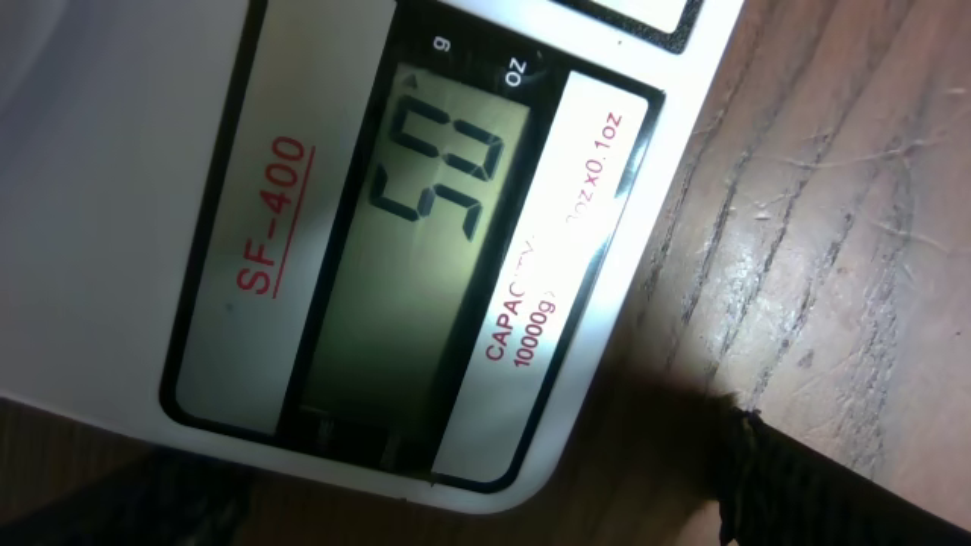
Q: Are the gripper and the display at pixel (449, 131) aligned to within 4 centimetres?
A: no
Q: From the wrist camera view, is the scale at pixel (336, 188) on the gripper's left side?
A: yes
